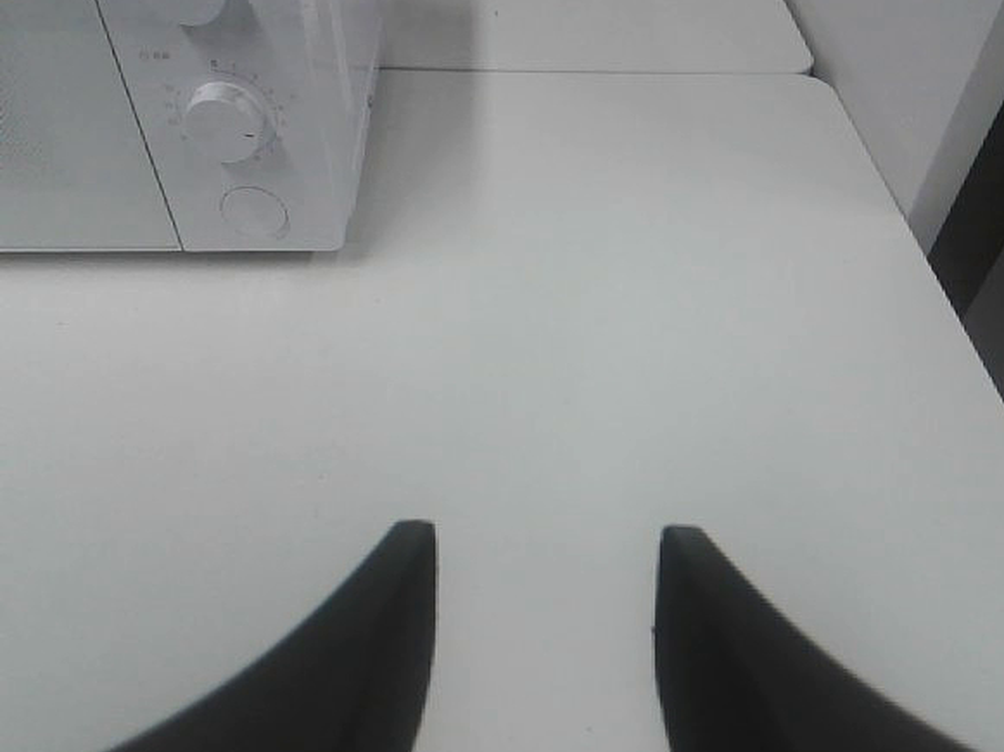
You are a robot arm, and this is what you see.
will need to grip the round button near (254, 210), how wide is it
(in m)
around 0.036 m

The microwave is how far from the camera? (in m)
around 0.427 m

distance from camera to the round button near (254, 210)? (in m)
around 0.491 m

